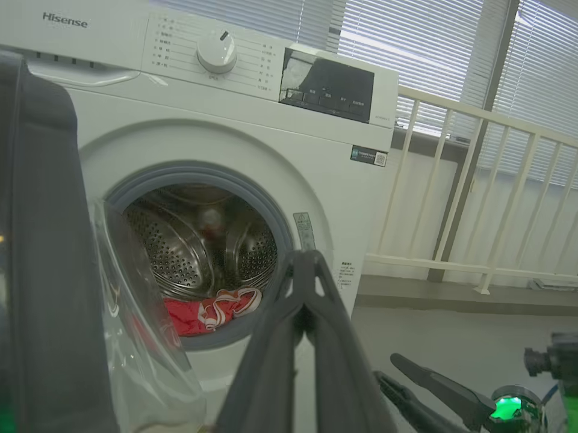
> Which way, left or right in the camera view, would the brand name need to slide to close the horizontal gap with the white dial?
right
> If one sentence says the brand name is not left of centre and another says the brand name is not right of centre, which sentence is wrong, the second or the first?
the first
